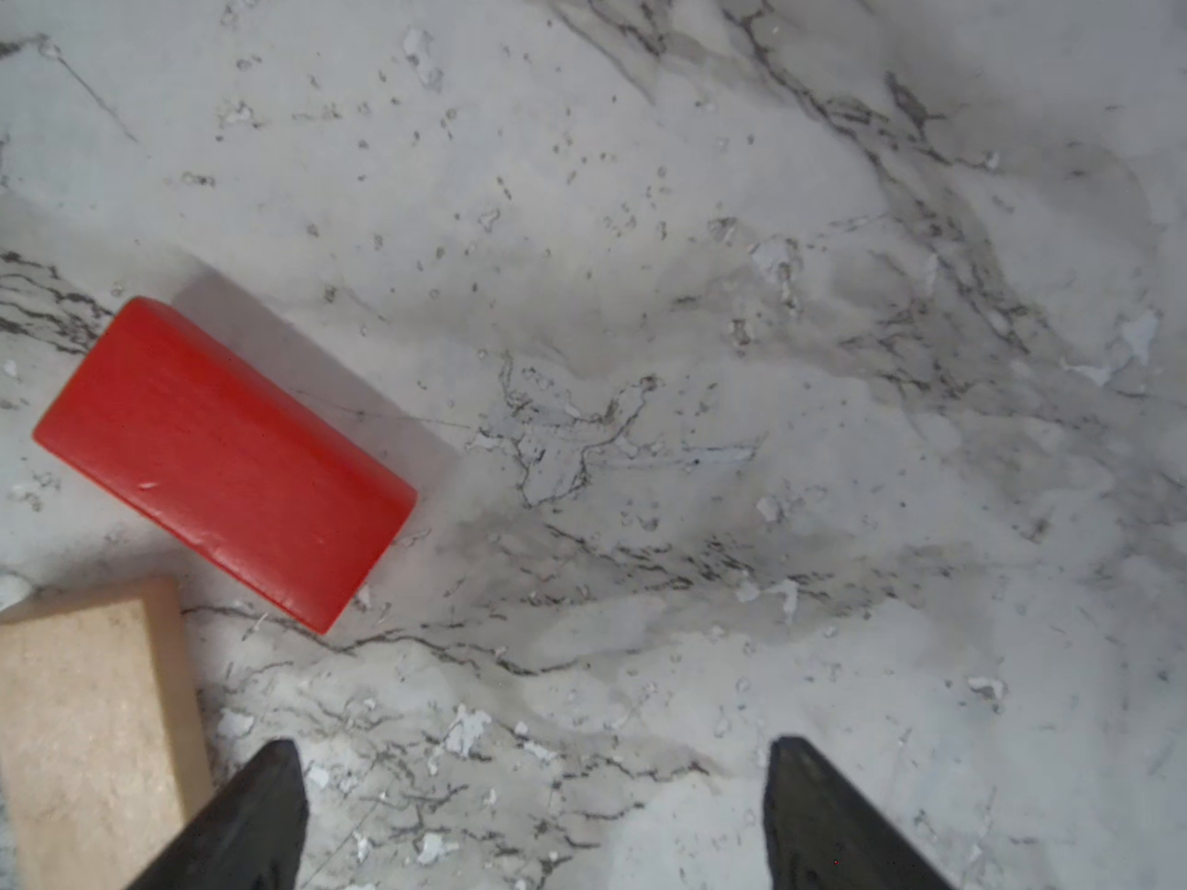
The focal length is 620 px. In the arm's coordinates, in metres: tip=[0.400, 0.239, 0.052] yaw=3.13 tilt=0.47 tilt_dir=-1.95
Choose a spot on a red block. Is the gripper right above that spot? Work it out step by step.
Red block: pixel (169, 420)
Where the gripper would land: (488, 671)
Error right in the image ≈ -0.059 m
Error up in the image ≈ 0.051 m
Image right, in the arm's axes = (cos(yaw), sin(yaw)) = (cos(3.13), sin(3.13)) = (-1.000, 0.012)
Image up, in the arm's axes = (-sin(yaw), cos(yaw)) = (-0.012, -1.000)
Move = error right × image right + error up × image up = -0.059 × (-1.000, 0.012) + 0.051 × (-0.012, -1.000) = (0.058, -0.052) m
Target = tip + move = (0.400, 0.239) + (0.058, -0.052) = (0.458, 0.187) m
Length of the move = √(0.058² + (-0.052)²) = 0.078 m
Lined up (within 0.02 m)? 0.078 ≥ 0.02, so no
